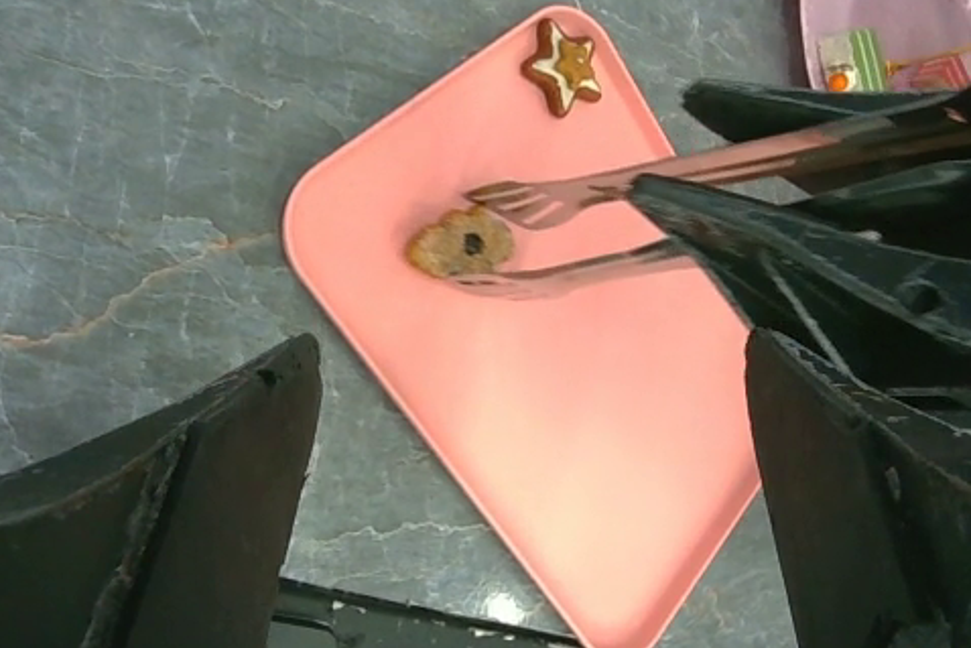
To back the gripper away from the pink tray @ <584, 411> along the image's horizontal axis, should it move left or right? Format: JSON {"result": "left"}
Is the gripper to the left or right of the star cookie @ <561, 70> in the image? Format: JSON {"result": "left"}
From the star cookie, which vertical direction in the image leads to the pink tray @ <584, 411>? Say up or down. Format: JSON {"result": "down"}
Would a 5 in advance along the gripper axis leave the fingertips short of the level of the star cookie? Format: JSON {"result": true}
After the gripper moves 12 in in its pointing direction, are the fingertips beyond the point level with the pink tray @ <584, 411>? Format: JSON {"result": true}
